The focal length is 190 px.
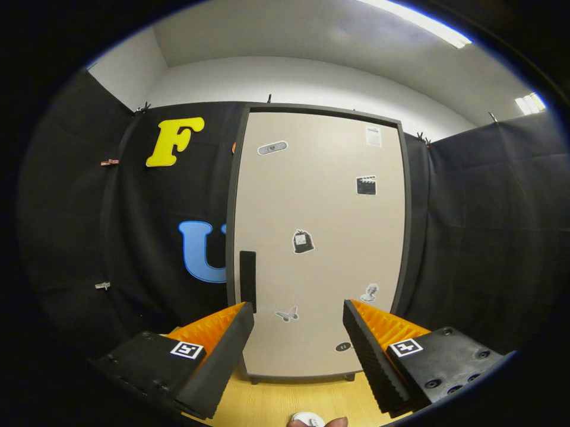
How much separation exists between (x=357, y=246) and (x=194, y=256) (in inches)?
27.60

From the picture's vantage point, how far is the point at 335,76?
103.5cm

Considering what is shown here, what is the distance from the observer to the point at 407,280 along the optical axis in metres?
0.953

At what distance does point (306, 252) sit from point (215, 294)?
64.6cm

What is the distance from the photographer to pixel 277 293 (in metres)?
0.346

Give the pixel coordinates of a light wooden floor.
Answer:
[283, 400]

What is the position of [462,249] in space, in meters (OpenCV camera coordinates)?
(0.946, 0.211, 0.703)

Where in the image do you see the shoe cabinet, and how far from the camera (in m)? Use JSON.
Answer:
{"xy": [324, 238], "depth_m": 0.354}

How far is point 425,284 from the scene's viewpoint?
890 millimetres

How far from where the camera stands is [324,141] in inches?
14.47

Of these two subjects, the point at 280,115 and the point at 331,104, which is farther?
the point at 331,104

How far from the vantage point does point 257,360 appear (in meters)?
0.340

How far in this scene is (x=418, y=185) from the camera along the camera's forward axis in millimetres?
1007

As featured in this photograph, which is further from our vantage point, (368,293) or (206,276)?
(206,276)

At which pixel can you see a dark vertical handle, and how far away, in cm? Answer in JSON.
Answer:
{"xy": [247, 280], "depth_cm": 33.9}

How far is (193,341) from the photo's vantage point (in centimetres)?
7.7

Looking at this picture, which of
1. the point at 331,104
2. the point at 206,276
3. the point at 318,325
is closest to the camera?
the point at 318,325

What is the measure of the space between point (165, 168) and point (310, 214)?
0.797 m

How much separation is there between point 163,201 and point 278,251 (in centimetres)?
70.9

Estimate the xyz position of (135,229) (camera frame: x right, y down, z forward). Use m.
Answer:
(-0.726, 0.078, 0.731)
